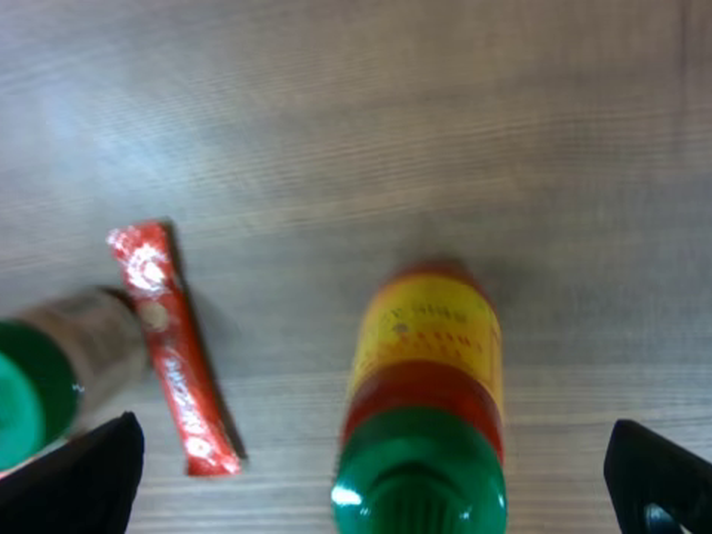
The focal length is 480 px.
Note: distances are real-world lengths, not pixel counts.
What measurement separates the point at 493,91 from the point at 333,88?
0.257 ft

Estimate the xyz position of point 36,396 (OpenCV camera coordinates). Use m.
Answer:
(-0.135, 0.055, 0.208)

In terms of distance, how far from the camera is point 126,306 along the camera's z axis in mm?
286

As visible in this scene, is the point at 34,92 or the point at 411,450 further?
the point at 34,92

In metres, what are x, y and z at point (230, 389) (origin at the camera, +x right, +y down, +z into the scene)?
(-0.073, 0.072, 0.286)

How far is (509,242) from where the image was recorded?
9.44 inches

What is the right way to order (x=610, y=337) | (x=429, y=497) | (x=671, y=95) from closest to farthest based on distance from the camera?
(x=429, y=497)
(x=671, y=95)
(x=610, y=337)

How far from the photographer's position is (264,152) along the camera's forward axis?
0.253 meters

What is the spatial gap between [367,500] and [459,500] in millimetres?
20

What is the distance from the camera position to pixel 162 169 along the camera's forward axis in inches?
10.44

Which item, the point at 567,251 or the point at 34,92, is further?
the point at 34,92

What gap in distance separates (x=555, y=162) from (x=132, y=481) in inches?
8.44

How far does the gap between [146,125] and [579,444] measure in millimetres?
290

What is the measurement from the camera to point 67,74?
264 mm

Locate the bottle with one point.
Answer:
[426, 389]

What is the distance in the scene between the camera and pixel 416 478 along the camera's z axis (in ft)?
0.332

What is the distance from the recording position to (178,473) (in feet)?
1.003

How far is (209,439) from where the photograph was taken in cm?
28.4
